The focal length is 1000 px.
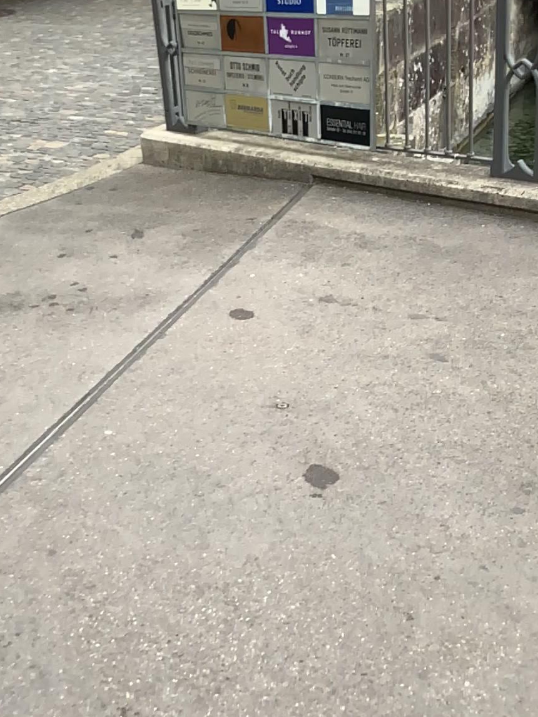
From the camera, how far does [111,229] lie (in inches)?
182

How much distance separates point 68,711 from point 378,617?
64cm

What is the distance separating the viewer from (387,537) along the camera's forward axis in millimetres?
2296

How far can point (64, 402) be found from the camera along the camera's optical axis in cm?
300

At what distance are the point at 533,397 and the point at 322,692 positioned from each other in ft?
4.23

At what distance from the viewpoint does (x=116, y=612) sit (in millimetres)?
2102

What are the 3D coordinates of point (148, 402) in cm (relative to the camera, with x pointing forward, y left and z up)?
(297, 36, -13)

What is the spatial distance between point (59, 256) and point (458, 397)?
212 cm

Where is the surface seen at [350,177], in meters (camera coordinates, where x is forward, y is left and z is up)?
(5.02, -0.40, 0.91)

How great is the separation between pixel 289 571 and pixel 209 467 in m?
0.50

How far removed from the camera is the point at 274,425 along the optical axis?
2.80 m

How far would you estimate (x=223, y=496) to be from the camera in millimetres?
2497

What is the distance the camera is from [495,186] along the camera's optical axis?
176 inches

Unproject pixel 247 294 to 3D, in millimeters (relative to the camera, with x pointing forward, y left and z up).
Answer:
(3720, 82, 239)

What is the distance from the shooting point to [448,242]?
414 cm

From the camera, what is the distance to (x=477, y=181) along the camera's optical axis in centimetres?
453
